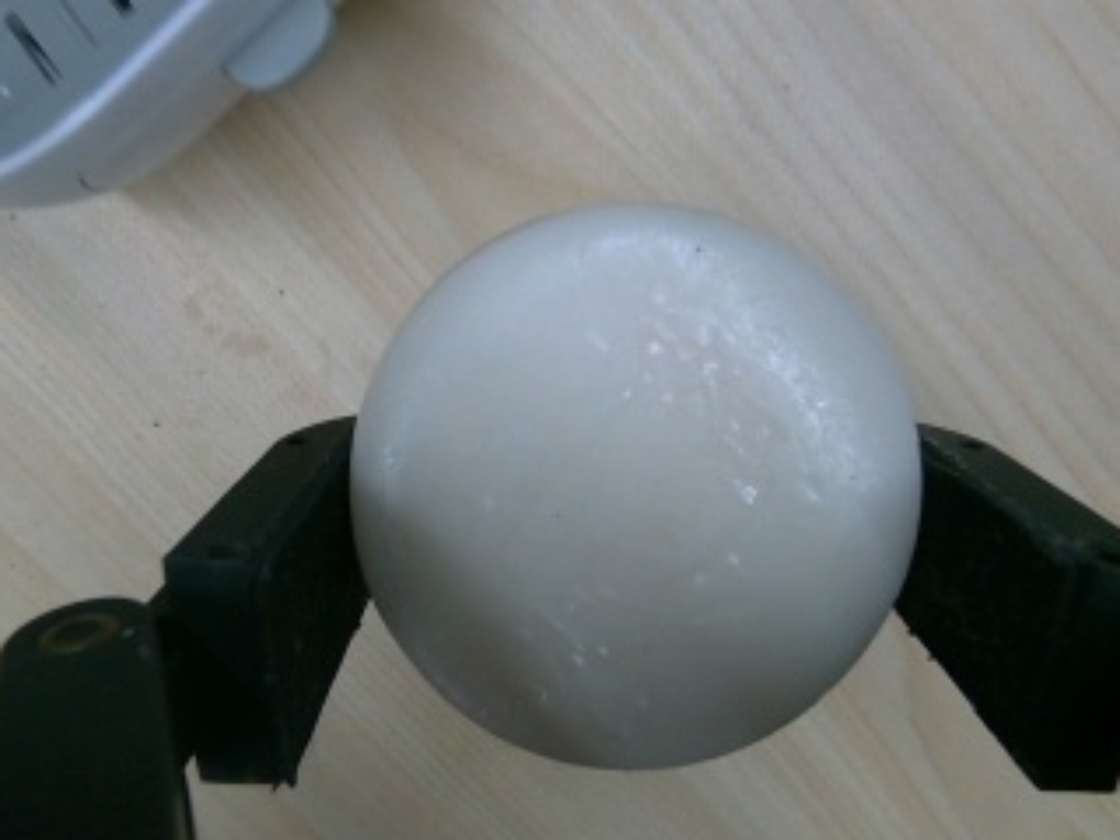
**Question:** what depth is the round white soap at
[centimetres]
**Answer:** 7.2 centimeters

**Question:** What width must the gripper clear to close on the round white soap? [centimetres]
**Answer:** 5.8 centimeters

